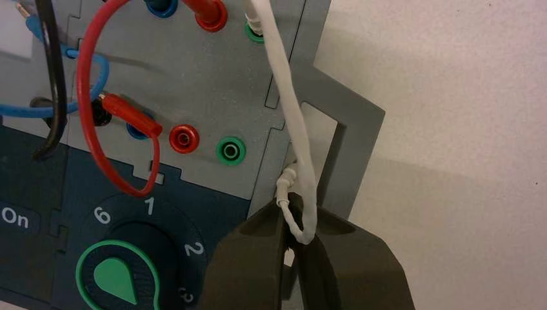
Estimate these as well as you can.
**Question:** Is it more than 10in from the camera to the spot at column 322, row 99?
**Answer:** nope

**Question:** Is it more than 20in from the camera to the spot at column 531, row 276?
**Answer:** nope

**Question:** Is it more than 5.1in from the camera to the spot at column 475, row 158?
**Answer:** yep

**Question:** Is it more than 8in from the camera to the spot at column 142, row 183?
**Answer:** nope

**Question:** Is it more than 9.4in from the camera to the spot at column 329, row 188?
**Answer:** nope

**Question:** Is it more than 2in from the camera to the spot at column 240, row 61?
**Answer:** yep

